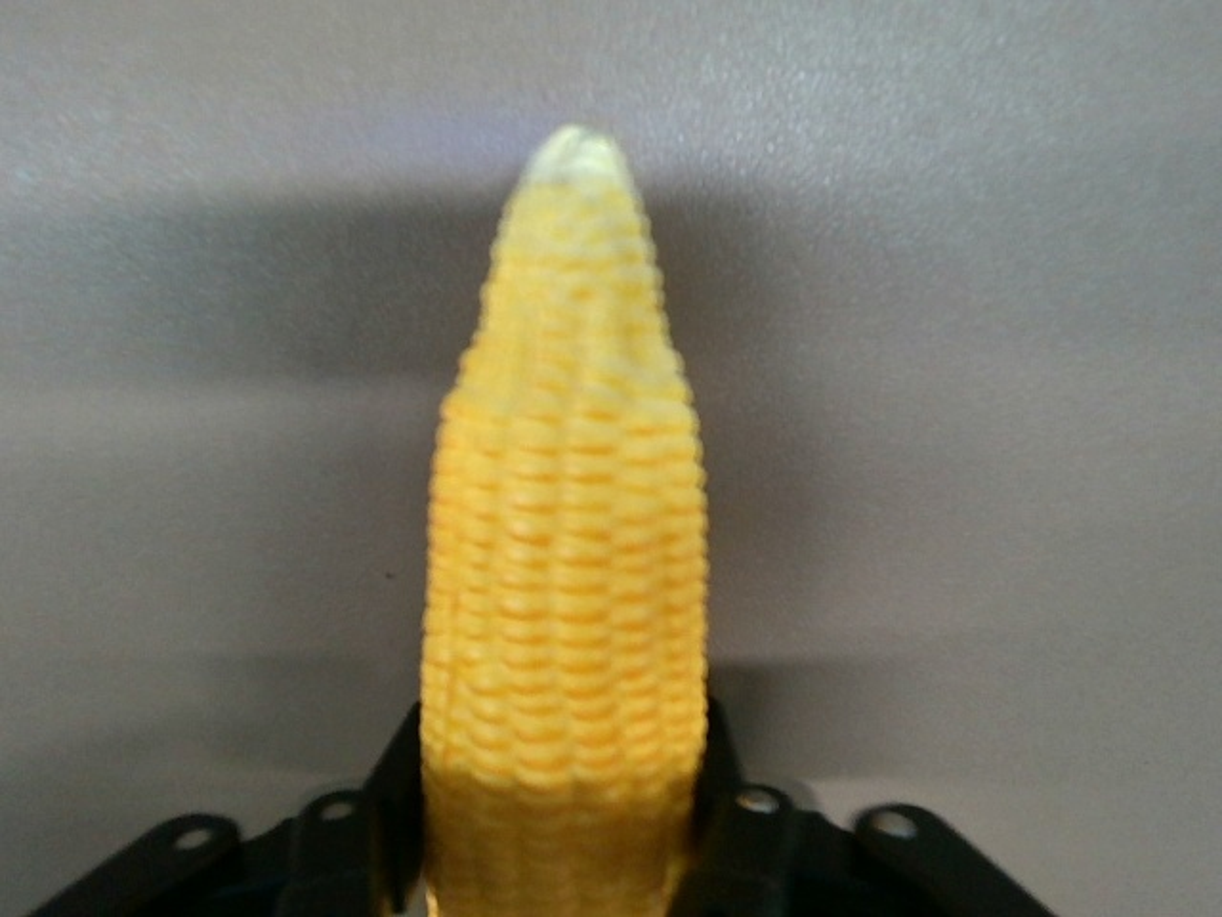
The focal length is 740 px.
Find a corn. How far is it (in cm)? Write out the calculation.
Location: (562, 692)
Endpoints: (430, 522), (705, 522)
Apparent size = 705 - 430 = 275 px
Physical size ≈ 4.1 cm
Distance from the camera = focal length × physical size / apparent size = 740 × 4.1 / 275 = 11.0 cm
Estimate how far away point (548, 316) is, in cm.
10.5
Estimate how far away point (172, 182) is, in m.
0.123
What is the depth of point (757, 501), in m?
0.136
